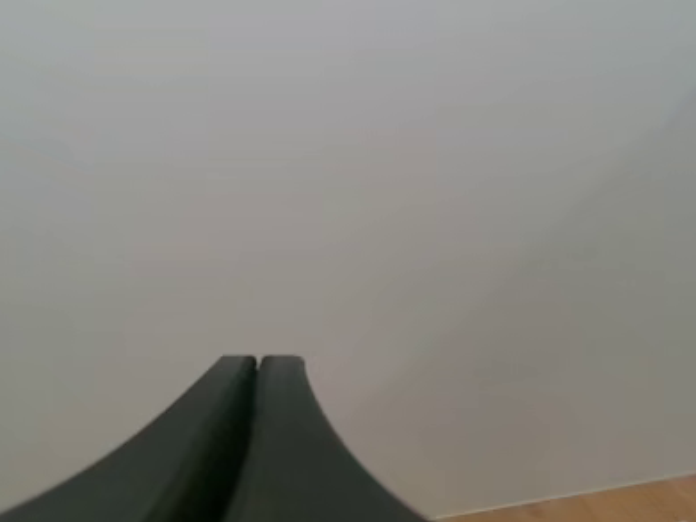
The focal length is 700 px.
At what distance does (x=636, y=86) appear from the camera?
55.6 cm

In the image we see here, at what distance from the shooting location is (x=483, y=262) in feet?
1.935

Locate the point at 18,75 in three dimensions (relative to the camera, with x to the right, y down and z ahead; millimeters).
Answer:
(-247, -139, 503)

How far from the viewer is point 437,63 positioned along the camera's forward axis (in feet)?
1.750

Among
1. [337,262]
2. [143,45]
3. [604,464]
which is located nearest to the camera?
[143,45]

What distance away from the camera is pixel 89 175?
1.752 feet

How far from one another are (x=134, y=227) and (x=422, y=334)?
10.12 inches

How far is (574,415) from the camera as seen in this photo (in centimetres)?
64.2

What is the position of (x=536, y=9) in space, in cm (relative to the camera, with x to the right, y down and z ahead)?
(14.7, -19.6, 52.8)

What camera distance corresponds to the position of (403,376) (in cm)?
61.5

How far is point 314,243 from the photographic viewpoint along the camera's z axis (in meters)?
0.570

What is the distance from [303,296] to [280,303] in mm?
20

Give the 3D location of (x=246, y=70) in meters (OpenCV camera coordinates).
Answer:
(-0.078, -0.146, 0.520)

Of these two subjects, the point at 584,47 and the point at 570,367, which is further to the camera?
the point at 570,367

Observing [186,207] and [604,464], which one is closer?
[186,207]

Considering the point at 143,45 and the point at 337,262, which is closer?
the point at 143,45

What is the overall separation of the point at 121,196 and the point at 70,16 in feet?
0.460

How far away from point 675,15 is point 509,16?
0.136 m

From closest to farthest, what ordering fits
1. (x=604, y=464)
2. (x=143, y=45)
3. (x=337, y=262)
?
(x=143, y=45), (x=337, y=262), (x=604, y=464)

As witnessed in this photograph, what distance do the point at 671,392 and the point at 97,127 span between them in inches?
21.67

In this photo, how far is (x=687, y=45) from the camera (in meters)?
0.549

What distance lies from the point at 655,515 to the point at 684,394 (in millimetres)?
110

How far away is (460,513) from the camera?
2.171 feet
